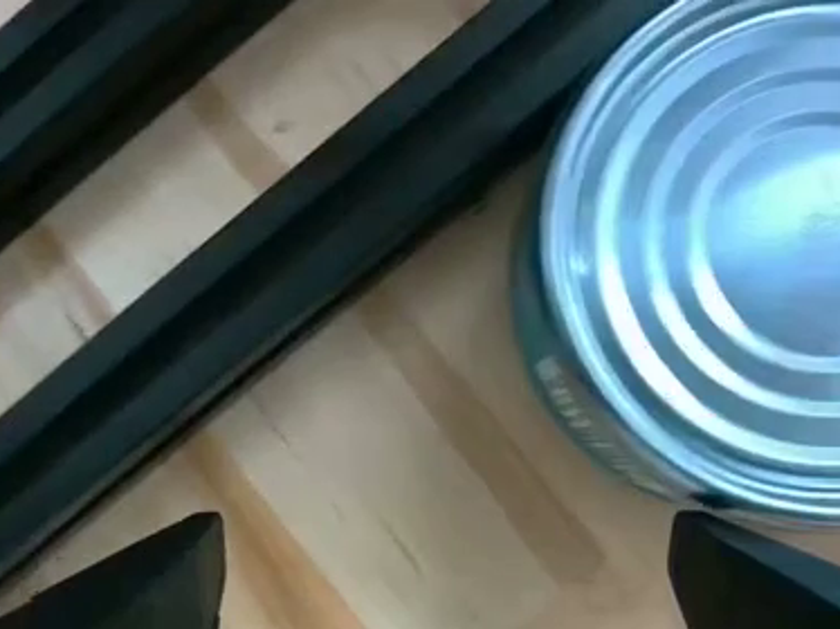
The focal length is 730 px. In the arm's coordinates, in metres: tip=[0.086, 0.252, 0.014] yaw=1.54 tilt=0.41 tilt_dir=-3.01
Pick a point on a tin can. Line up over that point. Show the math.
Tin can: pixel (818, 257)
Spot straight below the gripper: (450, 521)
Offset right in the image ≈ 0.051 m
Offset up in the image ≈ 0.040 m
Image right, in the arm's axes = (cos(yaw), sin(yaw)) = (cos(1.54), sin(1.54)) = (0.031, 1.000)
Image up, in the arm's axes = (-sin(yaw), cos(yaw)) = (-1.000, 0.031)
Move = offset right × image right + offset up × image up = 0.051 × (0.031, 1.000) + 0.040 × (-1.000, 0.031) = (-0.038, 0.052) m
New position = tip + move = (0.086, 0.252) + (-0.038, 0.052) = (0.048, 0.304) m
Distance to move = √((-0.038)² + 0.052²) = 0.064 m
Lined up to begin with (within 0.02 m)? 0.064 ≥ 0.02, so no
